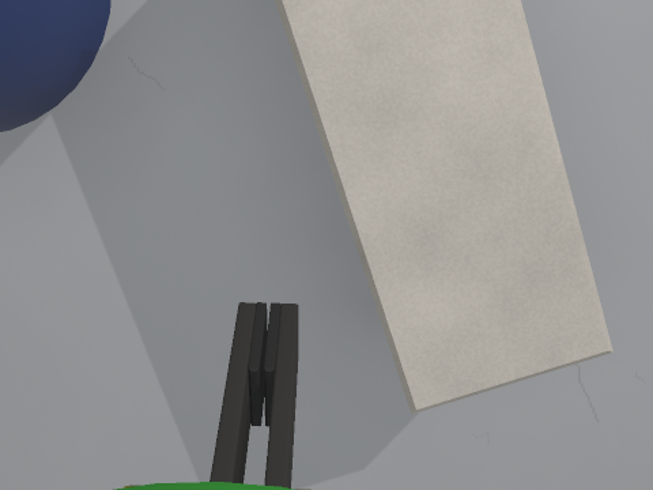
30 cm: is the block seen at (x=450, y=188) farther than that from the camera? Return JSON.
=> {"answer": false}
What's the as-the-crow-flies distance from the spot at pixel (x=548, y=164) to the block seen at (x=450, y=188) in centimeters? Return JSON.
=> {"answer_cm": 2.2}
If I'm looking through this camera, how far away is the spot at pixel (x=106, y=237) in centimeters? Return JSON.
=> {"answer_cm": 22.8}
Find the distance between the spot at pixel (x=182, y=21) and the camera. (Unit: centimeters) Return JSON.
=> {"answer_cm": 21.5}
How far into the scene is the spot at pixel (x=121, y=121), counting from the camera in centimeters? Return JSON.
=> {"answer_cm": 22.1}
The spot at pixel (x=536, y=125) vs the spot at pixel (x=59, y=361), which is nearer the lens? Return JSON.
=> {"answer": "spot at pixel (x=536, y=125)"}
